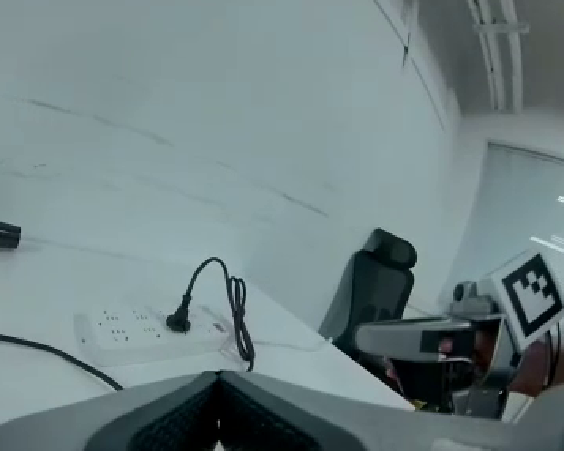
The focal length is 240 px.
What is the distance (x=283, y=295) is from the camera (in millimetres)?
953

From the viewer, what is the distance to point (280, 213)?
83.4 centimetres

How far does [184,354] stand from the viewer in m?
0.27

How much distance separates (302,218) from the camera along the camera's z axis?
3.004 ft

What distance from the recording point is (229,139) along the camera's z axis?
0.65 m

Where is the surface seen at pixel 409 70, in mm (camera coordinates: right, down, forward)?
(788, -921, 1293)

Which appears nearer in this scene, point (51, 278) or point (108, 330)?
point (108, 330)

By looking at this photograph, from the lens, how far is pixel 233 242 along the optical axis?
2.384 feet

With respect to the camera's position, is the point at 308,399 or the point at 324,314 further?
the point at 324,314

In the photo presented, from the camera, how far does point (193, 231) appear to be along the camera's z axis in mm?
628

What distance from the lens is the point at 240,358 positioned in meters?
0.33

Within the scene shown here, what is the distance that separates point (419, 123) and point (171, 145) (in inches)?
61.66

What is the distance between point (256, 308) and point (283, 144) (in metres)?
0.52

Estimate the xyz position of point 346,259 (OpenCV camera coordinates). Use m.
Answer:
(0.328, 0.165, 1.207)

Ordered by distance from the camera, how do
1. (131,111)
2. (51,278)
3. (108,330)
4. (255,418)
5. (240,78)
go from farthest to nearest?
(240,78) → (131,111) → (51,278) → (108,330) → (255,418)

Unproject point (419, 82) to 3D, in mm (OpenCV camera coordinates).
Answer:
(905, -913, 1403)

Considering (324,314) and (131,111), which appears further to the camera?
(324,314)

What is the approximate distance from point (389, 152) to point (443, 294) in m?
1.56

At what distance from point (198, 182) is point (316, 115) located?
0.51 m

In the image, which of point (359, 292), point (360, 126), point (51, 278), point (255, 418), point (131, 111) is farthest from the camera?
point (359, 292)

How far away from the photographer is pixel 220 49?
1.858ft

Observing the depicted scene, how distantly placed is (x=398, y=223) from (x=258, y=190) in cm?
115.9

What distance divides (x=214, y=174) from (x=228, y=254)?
0.25 metres
